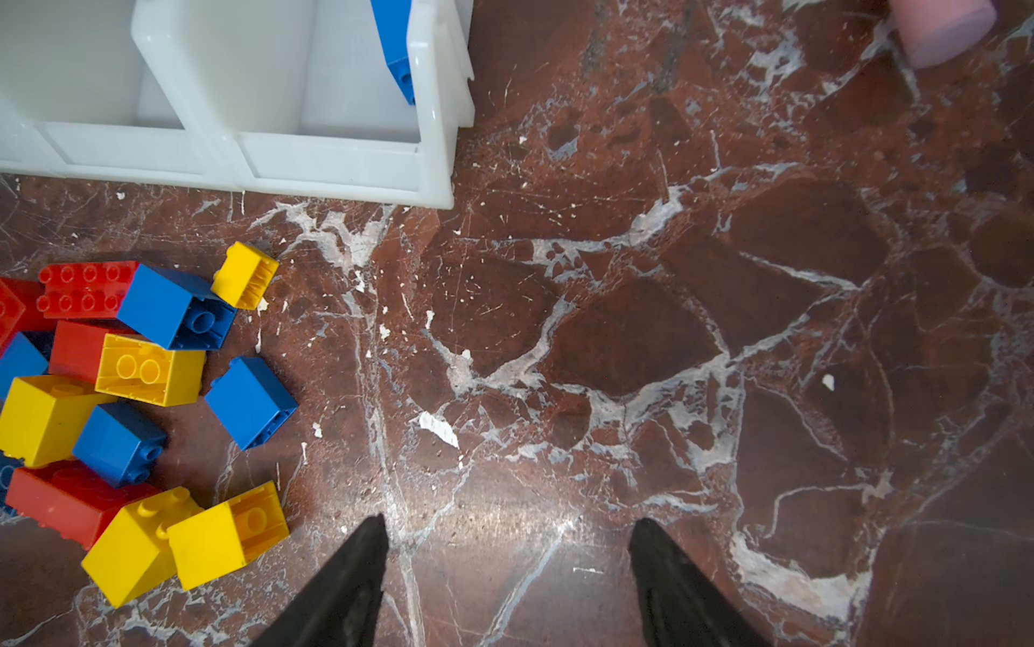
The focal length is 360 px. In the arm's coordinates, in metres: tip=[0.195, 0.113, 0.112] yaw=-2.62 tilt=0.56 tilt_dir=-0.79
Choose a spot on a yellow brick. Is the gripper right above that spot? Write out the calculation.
Yellow brick: pixel (221, 540)
Going straight down, the gripper lands at: (532, 439)
Gap right in the picture ≈ -0.158 m
Gap up in the picture ≈ -0.046 m
Picture right, in the arm's axes = (cos(yaw), sin(yaw)) = (cos(-2.62), sin(-2.62)) = (-0.867, -0.498)
Picture up, in the arm's axes = (-sin(yaw), cos(yaw)) = (0.498, -0.867)
Move = gap right × picture right + gap up × picture up = -0.158 × (-0.867, -0.498) + (-0.046) × (0.498, -0.867) = (0.114, 0.119) m
Goal = tip + move = (0.195, 0.113) + (0.114, 0.119) = (0.309, 0.232) m
Distance to move = √(0.114² + 0.119²) = 0.165 m
Lined up (within 0.02 m)? 0.165 ≥ 0.02, so no
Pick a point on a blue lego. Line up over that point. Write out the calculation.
Blue lego: pixel (249, 400)
Going straight down, the gripper lands at: (532, 439)
Gap right in the picture ≈ -0.158 m
Gap up in the picture ≈ 0.019 m
Picture right, in the arm's axes = (cos(yaw), sin(yaw)) = (cos(-2.62), sin(-2.62)) = (-0.867, -0.498)
Picture up, in the arm's axes = (-sin(yaw), cos(yaw)) = (0.498, -0.867)
Move = gap right × picture right + gap up × picture up = -0.158 × (-0.867, -0.498) + 0.019 × (0.498, -0.867) = (0.146, 0.062) m
Goal = tip + move = (0.195, 0.113) + (0.146, 0.062) = (0.341, 0.175) m
Distance to move = √(0.146² + 0.062²) = 0.159 m
Lined up already (within 0.02 m)? 0.159 ≥ 0.02, so no
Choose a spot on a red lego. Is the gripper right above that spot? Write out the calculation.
Red lego: pixel (73, 490)
Going straight down, the gripper lands at: (532, 439)
Gap right in the picture ≈ -0.258 m
Gap up in the picture ≈ -0.028 m
Picture right, in the arm's axes = (cos(yaw), sin(yaw)) = (cos(-2.62), sin(-2.62)) = (-0.867, -0.498)
Picture up, in the arm's axes = (-sin(yaw), cos(yaw)) = (0.498, -0.867)
Move = gap right × picture right + gap up × picture up = -0.258 × (-0.867, -0.498) + (-0.028) × (0.498, -0.867) = (0.210, 0.153) m
Goal = tip + move = (0.195, 0.113) + (0.210, 0.153) = (0.405, 0.266) m
Distance to move = √(0.210² + 0.153²) = 0.260 m
Lined up (within 0.02 m)? 0.260 ≥ 0.02, so no
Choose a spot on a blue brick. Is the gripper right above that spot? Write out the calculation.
Blue brick: pixel (120, 446)
Going straight down, the gripper lands at: (532, 439)
Gap right in the picture ≈ -0.244 m
Gap up in the picture ≈ -0.006 m
Picture right, in the arm's axes = (cos(yaw), sin(yaw)) = (cos(-2.62), sin(-2.62)) = (-0.867, -0.498)
Picture up, in the arm's axes = (-sin(yaw), cos(yaw)) = (0.498, -0.867)
Move = gap right × picture right + gap up × picture up = -0.244 × (-0.867, -0.498) + (-0.006) × (0.498, -0.867) = (0.209, 0.127) m
Goal = tip + move = (0.195, 0.113) + (0.209, 0.127) = (0.404, 0.240) m
Distance to move = √(0.209² + 0.127²) = 0.245 m
Lined up (within 0.02 m)? 0.245 ≥ 0.02, so no
